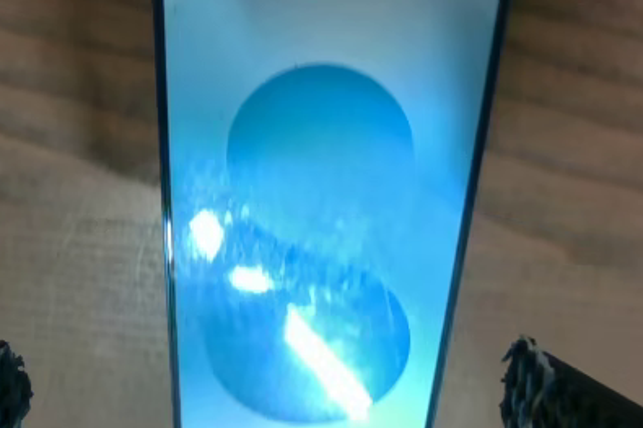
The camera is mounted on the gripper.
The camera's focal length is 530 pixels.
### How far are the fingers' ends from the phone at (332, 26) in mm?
73

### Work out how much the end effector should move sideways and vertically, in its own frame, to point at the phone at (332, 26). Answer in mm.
right: 14 / up: 54

